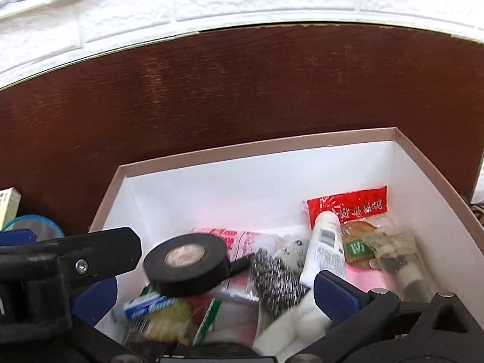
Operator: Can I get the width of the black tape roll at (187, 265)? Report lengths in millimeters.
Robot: 70
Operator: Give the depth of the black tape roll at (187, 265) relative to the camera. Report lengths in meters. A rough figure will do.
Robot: 0.25
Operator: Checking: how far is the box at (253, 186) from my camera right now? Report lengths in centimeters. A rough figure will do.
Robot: 32
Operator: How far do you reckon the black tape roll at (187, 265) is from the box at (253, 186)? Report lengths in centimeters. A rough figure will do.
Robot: 12
